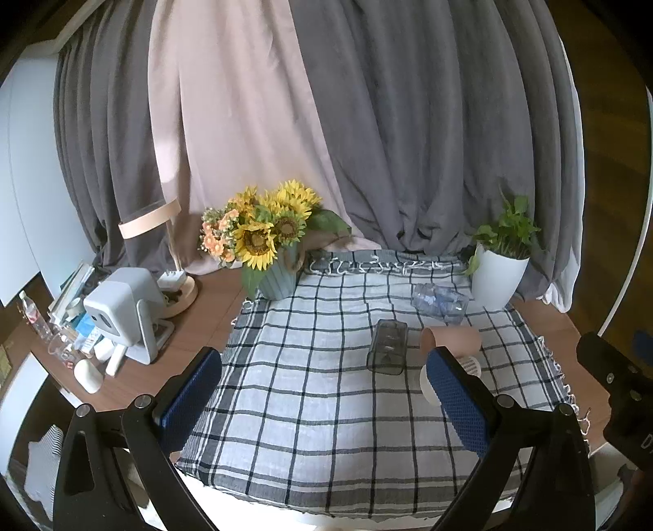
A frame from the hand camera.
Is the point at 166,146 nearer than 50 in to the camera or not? Yes.
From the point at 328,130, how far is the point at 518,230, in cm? Estimated: 50.3 cm.
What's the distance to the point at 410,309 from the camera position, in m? Roughly 0.552 m.
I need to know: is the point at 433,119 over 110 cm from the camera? No.
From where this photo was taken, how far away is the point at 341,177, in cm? Around 64.8 cm.
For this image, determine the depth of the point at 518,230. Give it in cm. I'd estimate 38.9 cm.
